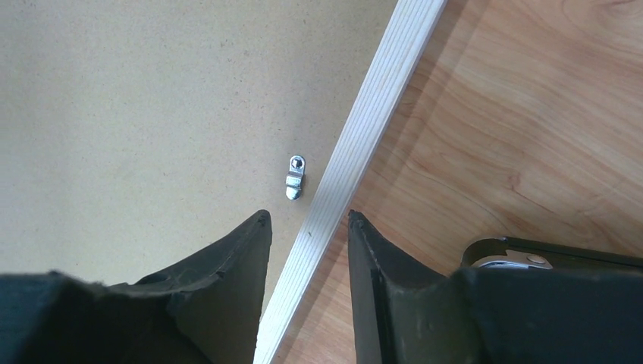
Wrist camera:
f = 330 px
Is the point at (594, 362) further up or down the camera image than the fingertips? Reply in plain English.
The point at (594, 362) is further down in the camera image.

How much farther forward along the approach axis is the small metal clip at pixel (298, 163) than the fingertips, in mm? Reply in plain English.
Measured along the approach axis, the fingertips are short of the small metal clip at pixel (298, 163) by 30 mm.

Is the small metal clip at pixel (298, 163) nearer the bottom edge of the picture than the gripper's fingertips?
No.

